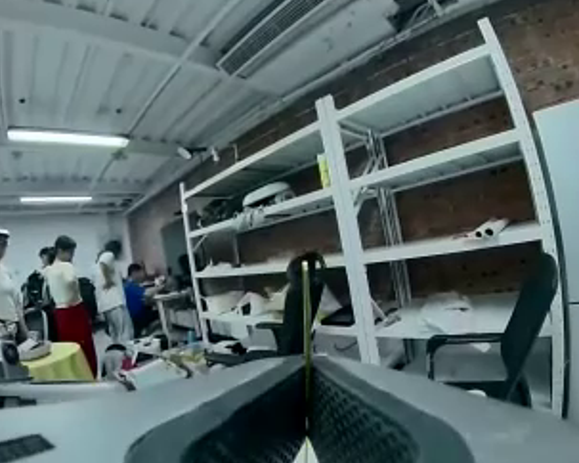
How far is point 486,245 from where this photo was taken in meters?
1.101

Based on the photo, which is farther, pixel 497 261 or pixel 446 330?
pixel 497 261

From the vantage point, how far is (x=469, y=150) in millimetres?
1126

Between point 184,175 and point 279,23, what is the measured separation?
10.382 feet

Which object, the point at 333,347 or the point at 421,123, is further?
the point at 333,347

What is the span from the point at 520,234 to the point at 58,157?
5208 millimetres

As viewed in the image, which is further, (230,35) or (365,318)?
(230,35)

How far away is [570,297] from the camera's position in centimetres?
91.0

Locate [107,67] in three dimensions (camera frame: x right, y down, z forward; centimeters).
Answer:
(-164.0, -142.5, 213.0)

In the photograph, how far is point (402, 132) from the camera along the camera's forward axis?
1.961 metres

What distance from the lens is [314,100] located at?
100.56 inches

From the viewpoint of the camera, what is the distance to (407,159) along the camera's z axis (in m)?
1.952

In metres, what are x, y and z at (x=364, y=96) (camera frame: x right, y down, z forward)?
(0.610, -1.116, 2.188)

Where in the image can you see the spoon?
(308, 301)

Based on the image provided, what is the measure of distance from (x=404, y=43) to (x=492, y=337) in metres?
2.112

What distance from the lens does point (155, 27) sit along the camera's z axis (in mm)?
1826

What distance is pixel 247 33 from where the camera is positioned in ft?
6.059

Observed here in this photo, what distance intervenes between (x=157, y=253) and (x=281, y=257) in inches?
131.51
